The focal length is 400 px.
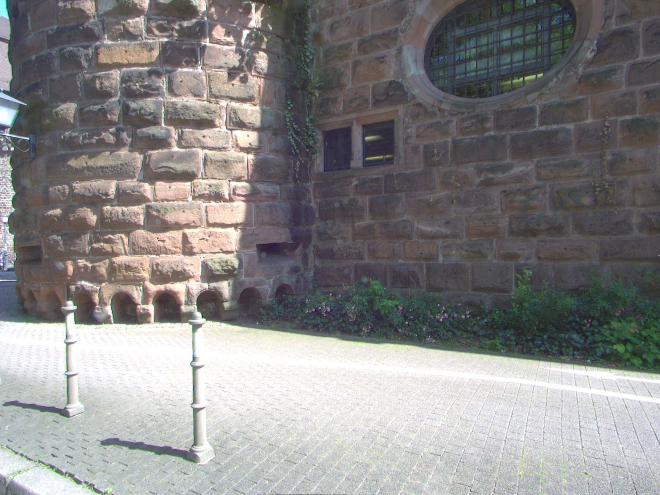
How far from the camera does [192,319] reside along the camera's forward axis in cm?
678

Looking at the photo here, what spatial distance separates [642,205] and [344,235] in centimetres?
445

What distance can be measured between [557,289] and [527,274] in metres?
0.80

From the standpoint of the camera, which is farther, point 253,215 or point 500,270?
point 253,215

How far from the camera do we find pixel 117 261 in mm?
6528

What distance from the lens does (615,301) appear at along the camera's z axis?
208 inches

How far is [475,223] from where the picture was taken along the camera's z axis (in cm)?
674

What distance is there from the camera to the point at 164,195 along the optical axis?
662 cm

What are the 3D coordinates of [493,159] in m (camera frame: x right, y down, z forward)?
(2.56, -1.33, 6.57)

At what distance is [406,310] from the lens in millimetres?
6428

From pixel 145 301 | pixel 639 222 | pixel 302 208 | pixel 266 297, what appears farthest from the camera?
pixel 302 208

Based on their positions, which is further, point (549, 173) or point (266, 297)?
point (266, 297)

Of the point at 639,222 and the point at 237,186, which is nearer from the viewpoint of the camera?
the point at 639,222

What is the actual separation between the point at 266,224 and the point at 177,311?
2.20 metres

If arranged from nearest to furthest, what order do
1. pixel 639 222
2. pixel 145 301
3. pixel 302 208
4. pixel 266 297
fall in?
pixel 639 222, pixel 145 301, pixel 266 297, pixel 302 208

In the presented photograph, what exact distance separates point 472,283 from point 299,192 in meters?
3.45

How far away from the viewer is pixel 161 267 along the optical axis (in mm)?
6526

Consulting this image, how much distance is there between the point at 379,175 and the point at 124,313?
5162mm

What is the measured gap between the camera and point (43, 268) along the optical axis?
6900mm

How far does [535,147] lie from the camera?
6.33 metres

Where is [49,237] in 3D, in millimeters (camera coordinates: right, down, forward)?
(-4854, -171, 6716)

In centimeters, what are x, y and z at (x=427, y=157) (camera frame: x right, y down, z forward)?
(164, -148, 705)

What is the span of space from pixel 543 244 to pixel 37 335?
7.76 metres
